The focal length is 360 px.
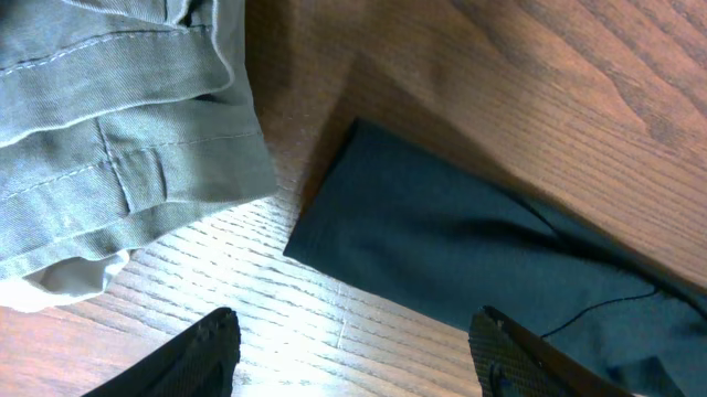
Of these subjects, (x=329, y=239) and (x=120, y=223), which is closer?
(x=120, y=223)

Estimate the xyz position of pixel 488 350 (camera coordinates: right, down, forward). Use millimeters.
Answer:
(31, 36, 85)

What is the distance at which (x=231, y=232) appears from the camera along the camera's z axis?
6.28 inches

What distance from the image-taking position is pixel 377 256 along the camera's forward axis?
0.172 m

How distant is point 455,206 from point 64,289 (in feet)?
0.521

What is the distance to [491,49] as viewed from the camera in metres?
0.152

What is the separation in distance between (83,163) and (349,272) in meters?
0.114

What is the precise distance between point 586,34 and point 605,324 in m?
0.157

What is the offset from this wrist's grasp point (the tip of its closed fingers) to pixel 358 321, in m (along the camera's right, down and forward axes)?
(0.002, 0.028, 0.086)

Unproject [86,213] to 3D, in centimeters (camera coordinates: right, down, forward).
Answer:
(-7.1, 0.4, 9.3)

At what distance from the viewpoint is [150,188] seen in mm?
97

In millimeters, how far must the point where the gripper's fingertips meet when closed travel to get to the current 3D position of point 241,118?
64

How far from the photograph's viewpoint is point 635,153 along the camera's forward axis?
0.175 meters

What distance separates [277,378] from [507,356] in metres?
0.145

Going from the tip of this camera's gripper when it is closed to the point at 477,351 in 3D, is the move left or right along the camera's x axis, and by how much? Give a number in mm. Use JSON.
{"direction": "right", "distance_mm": 32}

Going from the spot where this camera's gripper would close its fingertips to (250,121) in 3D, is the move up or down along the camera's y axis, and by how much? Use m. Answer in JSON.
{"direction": "up", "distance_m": 0.055}

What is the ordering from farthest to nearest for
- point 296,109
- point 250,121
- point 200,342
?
point 296,109, point 250,121, point 200,342

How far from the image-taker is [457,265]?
0.587 ft

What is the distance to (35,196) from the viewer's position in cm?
9.3

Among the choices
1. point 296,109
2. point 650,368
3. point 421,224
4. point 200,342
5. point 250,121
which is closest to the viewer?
point 200,342

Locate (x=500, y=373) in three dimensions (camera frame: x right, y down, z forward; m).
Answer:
(0.032, 0.039, 0.079)

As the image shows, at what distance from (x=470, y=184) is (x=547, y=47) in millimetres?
68

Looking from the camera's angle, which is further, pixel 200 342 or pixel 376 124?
pixel 376 124

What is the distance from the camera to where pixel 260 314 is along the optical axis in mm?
173

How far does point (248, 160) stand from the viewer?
10.0 cm

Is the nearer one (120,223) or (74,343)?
(120,223)

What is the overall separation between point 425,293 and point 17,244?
157mm
